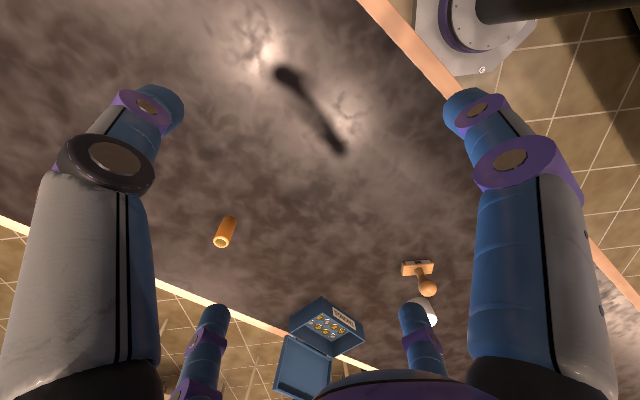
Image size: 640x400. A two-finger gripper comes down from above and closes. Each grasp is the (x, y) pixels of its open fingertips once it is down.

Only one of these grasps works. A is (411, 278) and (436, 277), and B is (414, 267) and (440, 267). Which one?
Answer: A

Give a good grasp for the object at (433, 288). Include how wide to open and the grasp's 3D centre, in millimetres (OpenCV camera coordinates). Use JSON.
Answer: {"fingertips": [[412, 291], [436, 267]], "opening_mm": 72, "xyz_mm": [198, 153, 488]}

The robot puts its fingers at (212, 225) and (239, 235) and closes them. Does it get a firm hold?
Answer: Yes

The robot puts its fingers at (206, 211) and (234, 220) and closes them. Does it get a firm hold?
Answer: No

